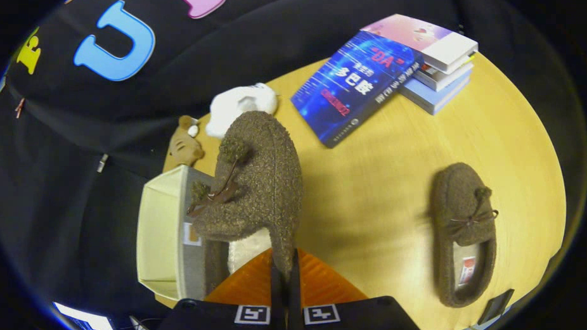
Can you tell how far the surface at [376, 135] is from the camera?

approximately 0.363 m

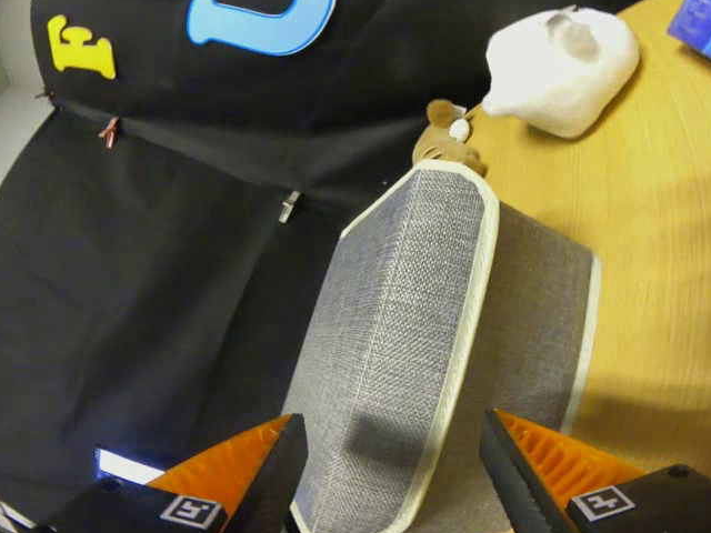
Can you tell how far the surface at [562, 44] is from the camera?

approximately 0.226 m

